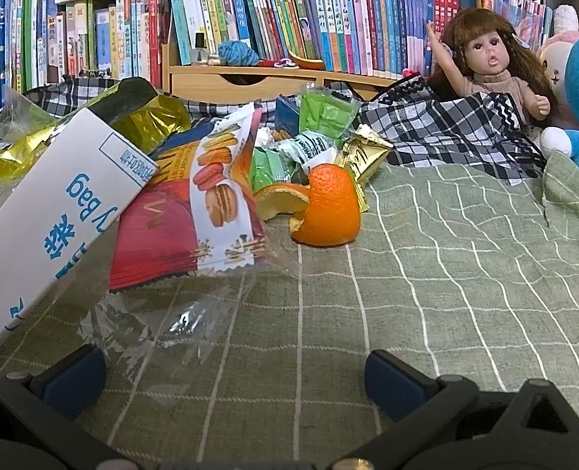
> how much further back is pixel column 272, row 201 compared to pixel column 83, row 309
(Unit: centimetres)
8.6 centimeters.
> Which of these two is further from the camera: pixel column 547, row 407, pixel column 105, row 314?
Pixel column 105, row 314.
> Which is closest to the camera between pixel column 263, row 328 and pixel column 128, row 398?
Pixel column 128, row 398.
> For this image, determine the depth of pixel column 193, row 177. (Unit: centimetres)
13.2 centimeters.
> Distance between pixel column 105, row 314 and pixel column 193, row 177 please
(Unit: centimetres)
8.2 centimeters.
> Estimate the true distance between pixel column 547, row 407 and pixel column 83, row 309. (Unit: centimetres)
18.0 centimeters.
